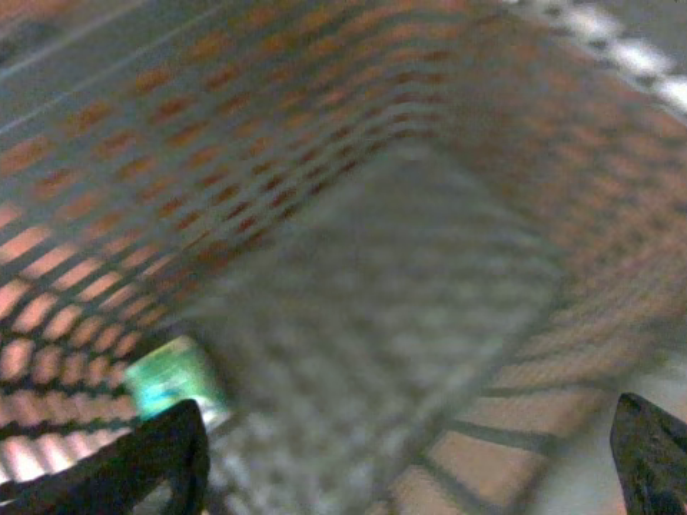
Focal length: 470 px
> Would the green packet at pixel (171, 378) be on the right or left hand side of a person looking over the camera's shoulder?
left
> If the left half of the photo were blacked out, could you still see the part of the grey basket at pixel (450, 199)?
yes
> Which way should the camera pan to bring the grey basket at pixel (450, 199) to the middle of the frame: left or right?
right
